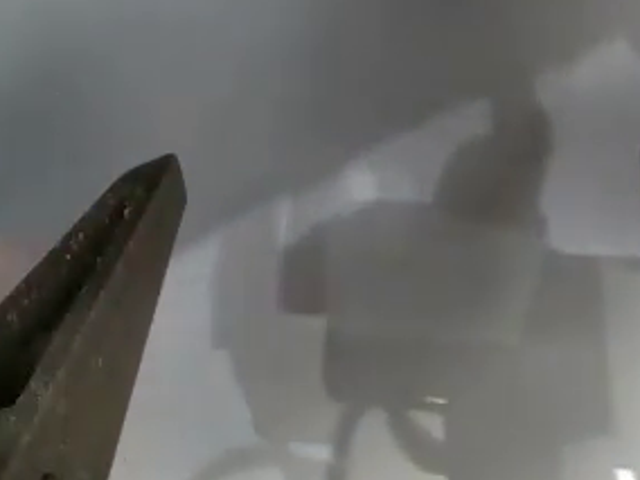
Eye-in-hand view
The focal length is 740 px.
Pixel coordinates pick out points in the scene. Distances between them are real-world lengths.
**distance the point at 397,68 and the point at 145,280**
About 12.6 centimeters

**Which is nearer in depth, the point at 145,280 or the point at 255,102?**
The point at 145,280

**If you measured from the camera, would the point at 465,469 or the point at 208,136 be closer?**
The point at 465,469

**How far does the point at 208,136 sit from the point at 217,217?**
About 2.7 centimeters

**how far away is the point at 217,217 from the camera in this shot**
About 22.9 centimeters

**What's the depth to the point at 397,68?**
About 22.0 centimeters

